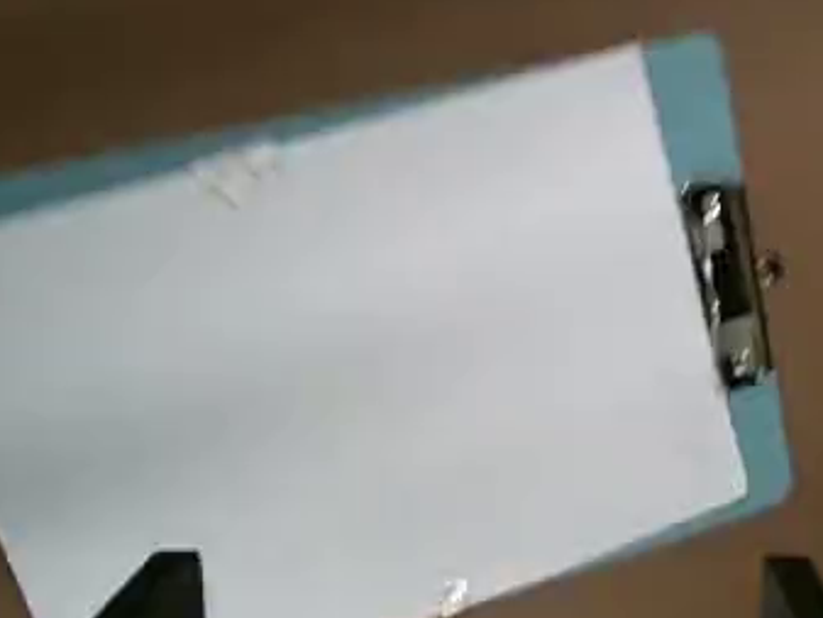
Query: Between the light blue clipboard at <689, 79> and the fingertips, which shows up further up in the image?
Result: the light blue clipboard at <689, 79>
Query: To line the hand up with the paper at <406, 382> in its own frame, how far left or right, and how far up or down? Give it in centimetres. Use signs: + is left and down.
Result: (5.1, 3.0)
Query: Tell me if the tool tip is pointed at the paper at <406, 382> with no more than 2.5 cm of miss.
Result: nope
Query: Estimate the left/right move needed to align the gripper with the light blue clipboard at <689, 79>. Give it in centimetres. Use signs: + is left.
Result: -7.0
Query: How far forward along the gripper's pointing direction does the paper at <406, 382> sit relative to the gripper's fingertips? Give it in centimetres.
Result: 24.0
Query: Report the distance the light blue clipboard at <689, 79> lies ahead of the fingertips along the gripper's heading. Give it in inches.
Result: 10.8
